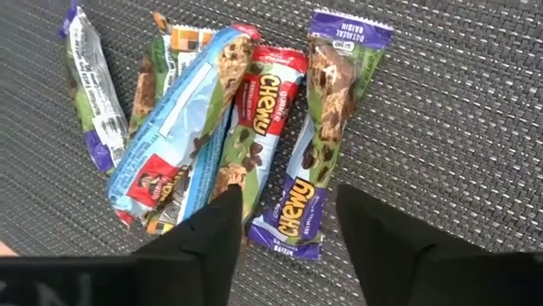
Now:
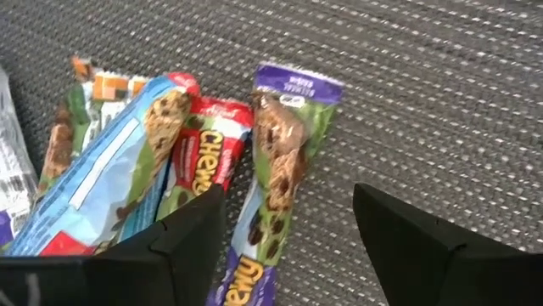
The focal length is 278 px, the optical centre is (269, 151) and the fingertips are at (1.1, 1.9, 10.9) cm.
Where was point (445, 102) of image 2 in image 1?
[497, 43]
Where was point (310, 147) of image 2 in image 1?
[358, 87]
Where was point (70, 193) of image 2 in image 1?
[159, 124]
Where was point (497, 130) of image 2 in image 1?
out of view
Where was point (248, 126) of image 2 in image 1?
[301, 71]
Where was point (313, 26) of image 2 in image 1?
out of view
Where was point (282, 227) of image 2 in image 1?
[331, 156]
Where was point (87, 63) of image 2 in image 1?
[163, 19]
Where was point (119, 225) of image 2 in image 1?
[195, 154]
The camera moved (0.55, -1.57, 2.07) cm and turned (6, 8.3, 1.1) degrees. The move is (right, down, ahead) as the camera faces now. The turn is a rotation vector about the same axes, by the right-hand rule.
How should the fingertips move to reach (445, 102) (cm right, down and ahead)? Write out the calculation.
In image 1: (497, 43)
Lens distortion: small
Corrected for the turn = (497, 43) rotated by (-6, -8.3, -1.1) degrees = (429, 80)
Shift in y = 80 - 102 = -22 px
Pixels from centre = 80 - 151 = -71 px
Depth = (focal length * move down - pixels from centre * move ahead) / shift = (278 * (-1.57) - (-71) * 2.07) / (-22) = (-436.46 - (-146.97)) / (-22) = -289.49 / (-22) = 13.2 cm
Right of the camera = (x - centre x) * depth / focal length = (445 - 269) * 13.2 / 278 = 8.4 cm
Down from the camera = (y - centre y) * depth / focal length = (102 - 151) * 13.2 / 278 = -2.3 cm
Offset = (right, down, depth) - fingertips = (8.4, -2.3, 13.2) - (1.1, 1.9, 10.9) = (7.3, -4.2, 2.3) cm
Between the fingers? no
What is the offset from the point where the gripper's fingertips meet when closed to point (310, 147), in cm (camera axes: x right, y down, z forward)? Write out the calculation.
In image 1: (358, 87)
Lens distortion: small
Corrected for the turn = (358, 87) rotated by (-6, -8.3, -1.1) degrees = (313, 117)
Shift in y = 117 - 147 = -30 px
Pixels from centre = 117 - 151 = -34 px
Depth = (focal length * move down - pixels from centre * move ahead) / shift = (278 * (-1.57) - (-34) * 2.07) / (-30) = (-436.46 - (-70.38)) / (-30) = -366.08 / (-30) = 12.2 cm
Right of the camera = (x - centre x) * depth / focal length = (310 - 269) * 12.2 / 278 = 1.8 cm
Down from the camera = (y - centre y) * depth / focal length = (147 - 151) * 12.2 / 278 = -0.2 cm
Offset = (right, down, depth) - fingertips = (1.8, -0.2, 12.2) - (1.1, 1.9, 10.9) = (0.7, -2.1, 1.3) cm
Between the fingers? no
